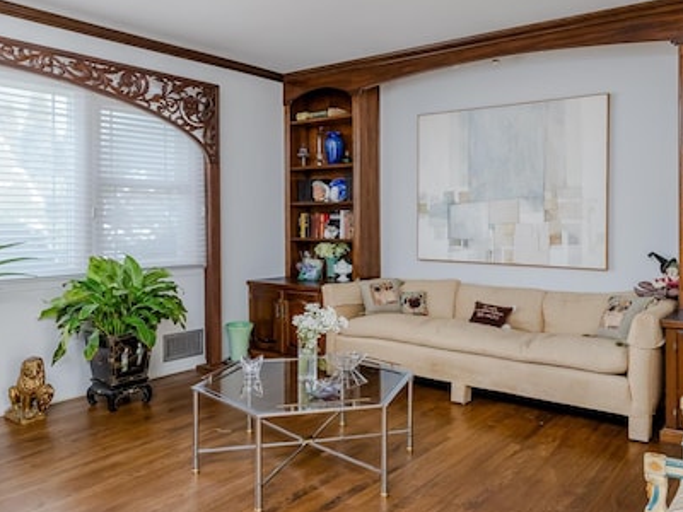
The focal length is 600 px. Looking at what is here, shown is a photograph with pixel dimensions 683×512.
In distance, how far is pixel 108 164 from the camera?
4.47m

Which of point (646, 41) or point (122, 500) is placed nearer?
point (122, 500)

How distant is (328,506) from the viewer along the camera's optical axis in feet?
8.79

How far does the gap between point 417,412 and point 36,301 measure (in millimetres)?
2639

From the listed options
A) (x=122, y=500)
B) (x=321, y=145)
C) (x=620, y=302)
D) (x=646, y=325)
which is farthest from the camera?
(x=321, y=145)

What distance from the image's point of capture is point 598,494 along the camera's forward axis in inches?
107

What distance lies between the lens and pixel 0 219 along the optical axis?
393cm

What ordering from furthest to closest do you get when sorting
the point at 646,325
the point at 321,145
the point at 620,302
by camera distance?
the point at 321,145 → the point at 620,302 → the point at 646,325

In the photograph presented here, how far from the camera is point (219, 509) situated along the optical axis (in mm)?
2682

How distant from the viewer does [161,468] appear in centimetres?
315

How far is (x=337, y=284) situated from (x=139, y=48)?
7.78 ft

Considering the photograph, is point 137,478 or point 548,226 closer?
point 137,478

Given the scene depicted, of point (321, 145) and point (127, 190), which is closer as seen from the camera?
point (127, 190)

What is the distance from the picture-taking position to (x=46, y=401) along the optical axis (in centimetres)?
399

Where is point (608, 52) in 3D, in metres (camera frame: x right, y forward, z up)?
(1.93, 4.14, 1.47)

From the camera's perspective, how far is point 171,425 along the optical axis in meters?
3.80

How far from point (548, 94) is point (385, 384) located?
2.69 meters

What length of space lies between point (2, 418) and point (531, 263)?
3.79 m

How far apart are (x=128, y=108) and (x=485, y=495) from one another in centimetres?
366

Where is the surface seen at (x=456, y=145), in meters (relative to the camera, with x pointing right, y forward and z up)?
(0.98, 4.96, 0.93)

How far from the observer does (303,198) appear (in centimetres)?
577

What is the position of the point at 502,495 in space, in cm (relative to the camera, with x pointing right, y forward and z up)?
(74, 275, -110)

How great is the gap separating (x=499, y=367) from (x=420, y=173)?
197cm
